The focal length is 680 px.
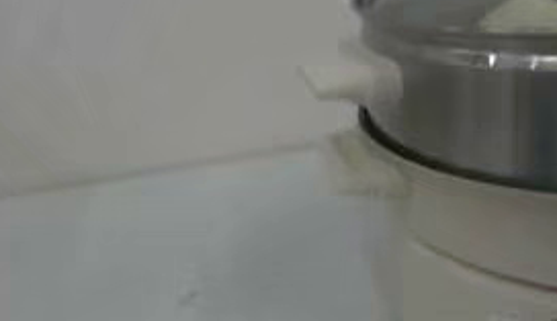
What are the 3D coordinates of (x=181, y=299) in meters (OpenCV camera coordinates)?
(-0.078, 0.111, 0.530)

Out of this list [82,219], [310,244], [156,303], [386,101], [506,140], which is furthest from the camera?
[82,219]

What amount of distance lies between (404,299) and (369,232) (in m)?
0.154

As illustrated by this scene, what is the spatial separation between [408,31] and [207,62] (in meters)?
0.420

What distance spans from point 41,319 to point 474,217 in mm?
348

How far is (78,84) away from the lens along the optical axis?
0.731 m

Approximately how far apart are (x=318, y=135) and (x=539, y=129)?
18.78 inches

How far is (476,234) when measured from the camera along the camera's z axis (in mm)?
357

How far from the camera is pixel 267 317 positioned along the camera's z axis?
498 millimetres

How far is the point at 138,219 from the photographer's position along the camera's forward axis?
66.8 centimetres

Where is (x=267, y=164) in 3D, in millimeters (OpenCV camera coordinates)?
(-14, 5, 746)

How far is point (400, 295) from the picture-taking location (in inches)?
17.84

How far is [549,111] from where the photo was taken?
30.6 cm

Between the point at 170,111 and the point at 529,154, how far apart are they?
1.634ft

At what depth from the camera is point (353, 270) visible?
0.543 metres

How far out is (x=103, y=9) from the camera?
0.704m

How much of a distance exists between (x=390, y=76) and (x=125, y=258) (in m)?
0.332

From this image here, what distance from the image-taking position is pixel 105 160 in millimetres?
766

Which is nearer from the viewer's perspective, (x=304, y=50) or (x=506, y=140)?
(x=506, y=140)

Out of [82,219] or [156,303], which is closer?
[156,303]

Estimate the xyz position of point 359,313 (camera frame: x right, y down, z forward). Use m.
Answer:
(0.057, 0.111, 0.493)

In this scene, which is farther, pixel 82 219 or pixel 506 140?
pixel 82 219

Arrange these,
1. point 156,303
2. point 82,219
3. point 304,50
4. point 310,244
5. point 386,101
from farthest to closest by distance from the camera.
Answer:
point 304,50 → point 82,219 → point 310,244 → point 156,303 → point 386,101
